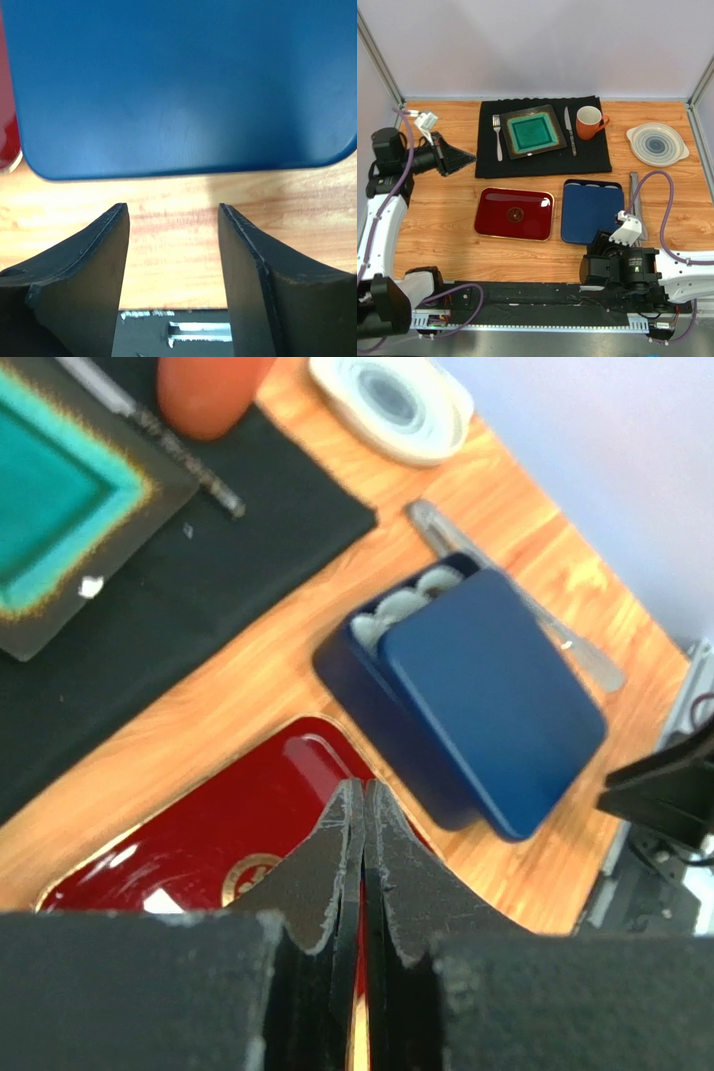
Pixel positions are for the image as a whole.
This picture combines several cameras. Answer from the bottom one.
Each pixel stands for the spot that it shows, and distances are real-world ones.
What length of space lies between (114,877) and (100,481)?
10.91 inches

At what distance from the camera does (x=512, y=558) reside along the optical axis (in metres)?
0.720

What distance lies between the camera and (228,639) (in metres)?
0.463

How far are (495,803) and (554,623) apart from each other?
306 millimetres

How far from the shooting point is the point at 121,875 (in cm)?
36.5

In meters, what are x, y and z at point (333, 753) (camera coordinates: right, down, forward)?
(-0.017, 0.028, 0.465)

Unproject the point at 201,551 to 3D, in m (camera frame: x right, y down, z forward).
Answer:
(-0.117, -0.123, 0.486)

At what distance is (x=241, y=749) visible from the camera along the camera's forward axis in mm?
442

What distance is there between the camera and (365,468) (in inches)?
25.51

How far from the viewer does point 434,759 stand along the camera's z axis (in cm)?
46.3

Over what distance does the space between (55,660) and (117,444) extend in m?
0.183

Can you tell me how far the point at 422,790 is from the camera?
48.4cm

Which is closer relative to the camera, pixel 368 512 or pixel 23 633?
pixel 23 633

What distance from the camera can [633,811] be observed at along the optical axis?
473 mm

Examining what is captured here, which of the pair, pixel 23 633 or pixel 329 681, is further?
pixel 329 681

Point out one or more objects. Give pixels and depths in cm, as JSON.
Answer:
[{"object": "dark blue rectangular box", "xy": [364, 684], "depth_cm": 47.8}]

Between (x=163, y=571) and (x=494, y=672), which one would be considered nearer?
(x=163, y=571)

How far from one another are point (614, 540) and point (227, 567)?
584 mm
